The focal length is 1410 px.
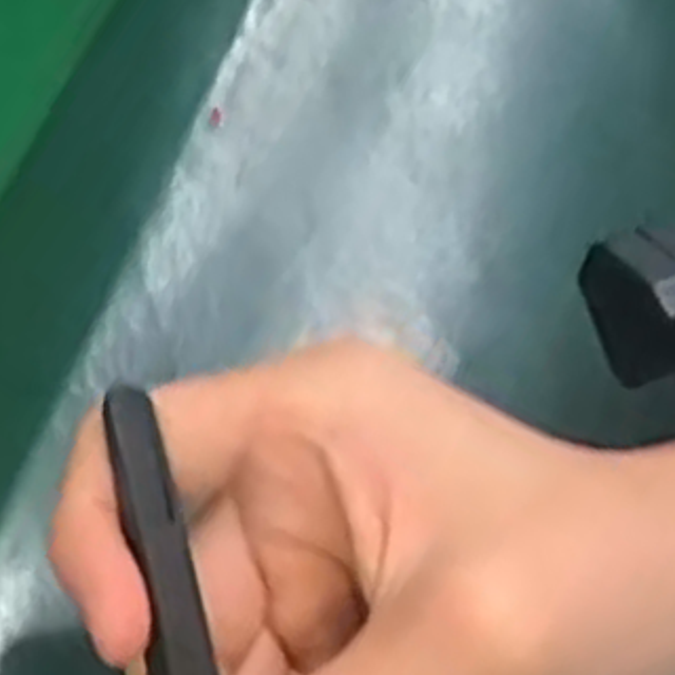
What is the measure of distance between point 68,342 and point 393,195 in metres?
0.111

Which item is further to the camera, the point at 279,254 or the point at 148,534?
the point at 279,254

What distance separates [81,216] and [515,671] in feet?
0.609

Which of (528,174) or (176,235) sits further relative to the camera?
(528,174)

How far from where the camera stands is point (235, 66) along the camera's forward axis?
42.5 centimetres

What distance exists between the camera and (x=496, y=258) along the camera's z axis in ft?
1.322

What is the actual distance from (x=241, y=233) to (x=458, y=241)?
63mm

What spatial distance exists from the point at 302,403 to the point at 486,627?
0.053m

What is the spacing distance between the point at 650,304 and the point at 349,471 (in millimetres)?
94

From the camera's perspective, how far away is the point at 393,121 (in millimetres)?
428

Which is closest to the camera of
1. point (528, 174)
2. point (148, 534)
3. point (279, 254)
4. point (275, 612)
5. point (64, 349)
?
point (148, 534)

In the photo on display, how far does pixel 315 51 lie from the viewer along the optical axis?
434 mm

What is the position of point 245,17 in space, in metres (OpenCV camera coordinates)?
(-0.029, -0.100, 0.440)

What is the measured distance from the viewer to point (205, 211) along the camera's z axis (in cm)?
38.9

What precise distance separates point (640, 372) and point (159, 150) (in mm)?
148

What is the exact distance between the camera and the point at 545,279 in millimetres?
404

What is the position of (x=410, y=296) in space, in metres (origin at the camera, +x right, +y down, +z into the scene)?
(0.020, -0.011, 0.390)

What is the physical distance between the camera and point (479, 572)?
0.242m

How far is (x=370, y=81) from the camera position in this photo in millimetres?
434

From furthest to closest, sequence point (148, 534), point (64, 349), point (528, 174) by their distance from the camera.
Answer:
point (528, 174) → point (64, 349) → point (148, 534)

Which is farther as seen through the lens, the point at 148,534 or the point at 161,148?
the point at 161,148

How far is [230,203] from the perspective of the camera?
0.393 meters

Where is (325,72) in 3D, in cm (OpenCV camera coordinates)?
(-0.4, -8.1, 42.9)
